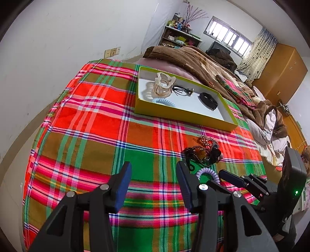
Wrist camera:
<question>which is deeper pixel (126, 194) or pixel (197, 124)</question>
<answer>Pixel (197, 124).</answer>
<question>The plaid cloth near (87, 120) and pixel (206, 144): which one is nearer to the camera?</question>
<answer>The plaid cloth near (87, 120).</answer>
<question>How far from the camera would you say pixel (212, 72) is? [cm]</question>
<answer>Around 77.6 centimetres.</answer>
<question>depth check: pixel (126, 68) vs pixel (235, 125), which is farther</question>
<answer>Pixel (126, 68).</answer>
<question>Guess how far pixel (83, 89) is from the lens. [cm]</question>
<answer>Around 20.6 centimetres.</answer>
